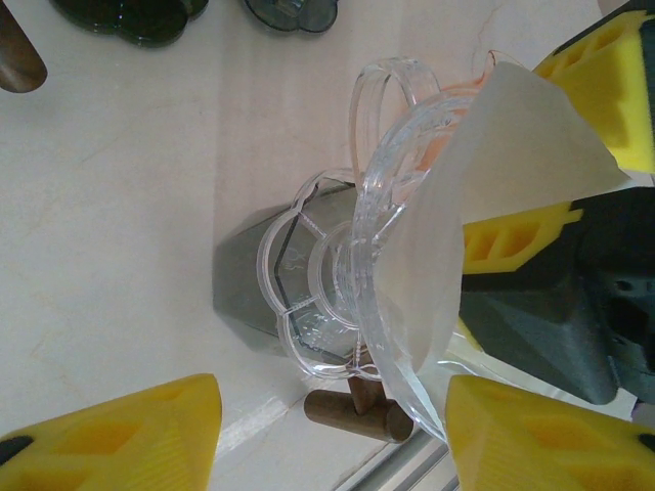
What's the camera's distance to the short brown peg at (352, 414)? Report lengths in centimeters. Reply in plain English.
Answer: Around 20.8 cm.
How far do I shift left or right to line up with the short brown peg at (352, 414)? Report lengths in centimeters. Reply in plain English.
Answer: Approximately 1.1 cm to the right.
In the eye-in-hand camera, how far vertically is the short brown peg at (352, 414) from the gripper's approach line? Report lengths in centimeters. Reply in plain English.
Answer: Nudge it 9.7 cm down.
